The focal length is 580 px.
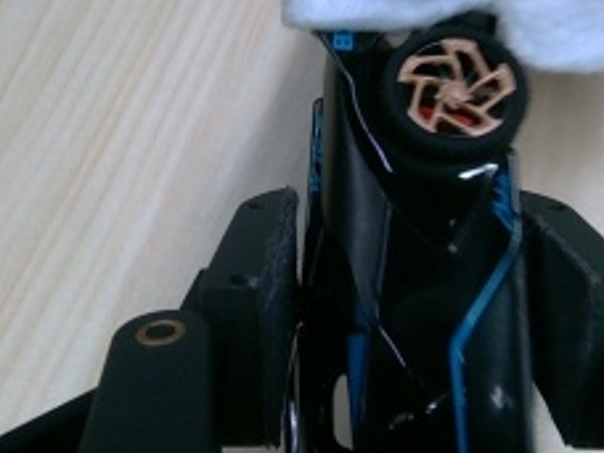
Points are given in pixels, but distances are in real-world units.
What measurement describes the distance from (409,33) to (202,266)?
90 millimetres

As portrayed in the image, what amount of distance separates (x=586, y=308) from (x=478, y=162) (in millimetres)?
23

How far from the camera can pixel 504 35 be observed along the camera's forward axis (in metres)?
0.097

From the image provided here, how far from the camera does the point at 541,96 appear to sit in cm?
14.7

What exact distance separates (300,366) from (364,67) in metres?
0.044

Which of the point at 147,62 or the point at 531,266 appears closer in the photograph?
the point at 531,266

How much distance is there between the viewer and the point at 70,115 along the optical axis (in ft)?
0.560

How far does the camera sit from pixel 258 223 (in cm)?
9.0

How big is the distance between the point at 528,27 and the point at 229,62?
9.2cm

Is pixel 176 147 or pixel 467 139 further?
pixel 176 147

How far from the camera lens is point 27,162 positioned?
0.552 ft

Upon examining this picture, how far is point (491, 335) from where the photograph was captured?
0.073 metres

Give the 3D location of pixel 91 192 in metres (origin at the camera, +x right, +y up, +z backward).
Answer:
(-0.057, 0.010, -0.162)

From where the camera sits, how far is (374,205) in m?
0.077

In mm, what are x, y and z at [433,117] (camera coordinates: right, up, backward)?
(17, 14, -71)

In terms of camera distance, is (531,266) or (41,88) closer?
(531,266)

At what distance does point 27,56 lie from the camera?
0.589 ft

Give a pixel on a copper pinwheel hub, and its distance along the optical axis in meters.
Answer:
[459,99], 0.071 meters

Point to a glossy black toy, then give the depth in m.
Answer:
(411, 343), 0.075 m
